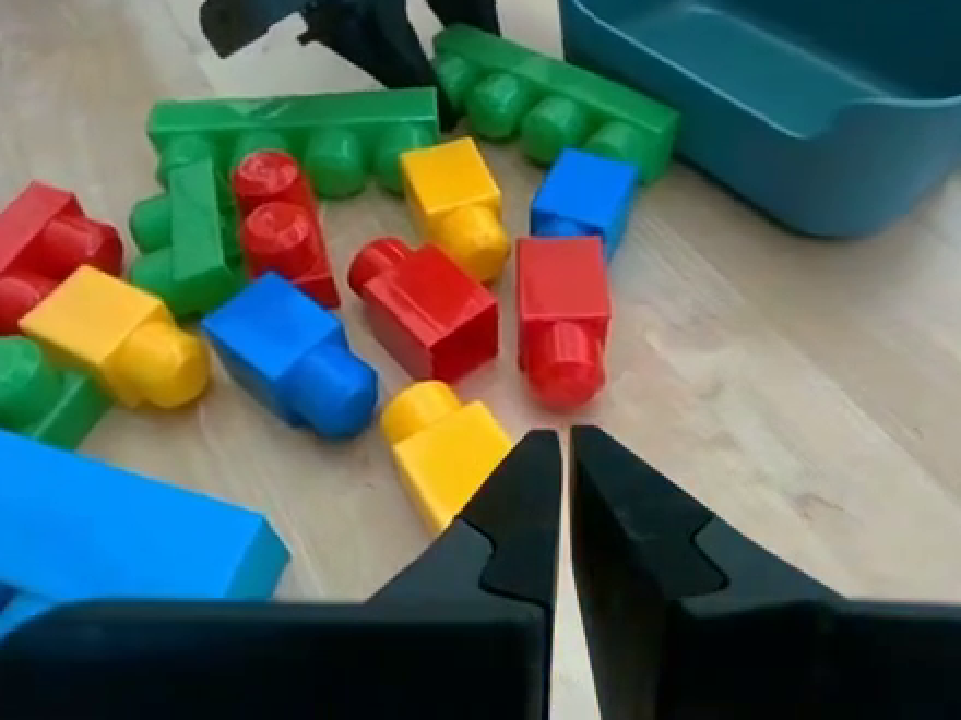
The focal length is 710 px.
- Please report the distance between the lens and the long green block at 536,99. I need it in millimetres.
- 318 mm.
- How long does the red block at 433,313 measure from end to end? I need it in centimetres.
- 6.0 cm.
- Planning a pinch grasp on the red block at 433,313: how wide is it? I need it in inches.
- 1.5 in.
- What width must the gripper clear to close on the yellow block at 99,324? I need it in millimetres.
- 32 mm.
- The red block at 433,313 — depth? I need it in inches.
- 9.4 in.
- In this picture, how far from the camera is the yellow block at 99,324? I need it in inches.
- 9.4 in.
